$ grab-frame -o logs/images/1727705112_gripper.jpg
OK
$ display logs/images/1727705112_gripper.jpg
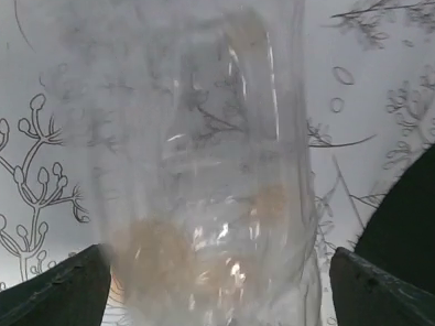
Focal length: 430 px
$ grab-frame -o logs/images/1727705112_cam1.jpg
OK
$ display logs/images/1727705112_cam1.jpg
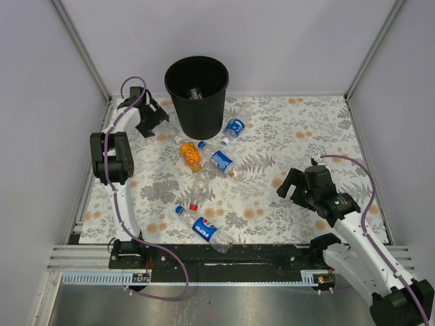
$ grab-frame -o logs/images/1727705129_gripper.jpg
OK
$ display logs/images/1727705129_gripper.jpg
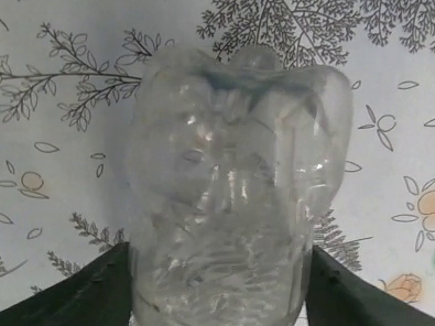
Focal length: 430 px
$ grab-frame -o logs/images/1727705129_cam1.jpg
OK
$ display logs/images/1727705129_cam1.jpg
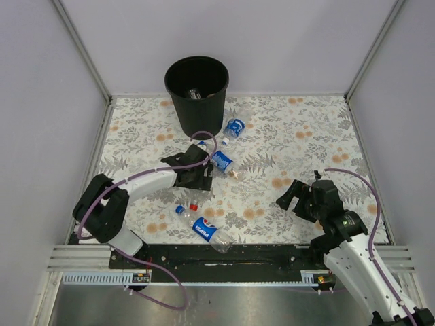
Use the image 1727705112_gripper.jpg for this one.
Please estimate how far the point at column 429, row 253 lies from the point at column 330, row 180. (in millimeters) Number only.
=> 49
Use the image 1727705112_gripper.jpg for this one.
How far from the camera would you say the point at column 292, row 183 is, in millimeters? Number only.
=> 178
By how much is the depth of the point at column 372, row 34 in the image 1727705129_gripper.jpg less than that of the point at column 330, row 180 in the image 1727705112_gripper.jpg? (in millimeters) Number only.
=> 36
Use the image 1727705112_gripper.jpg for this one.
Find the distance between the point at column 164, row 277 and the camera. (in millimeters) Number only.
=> 171
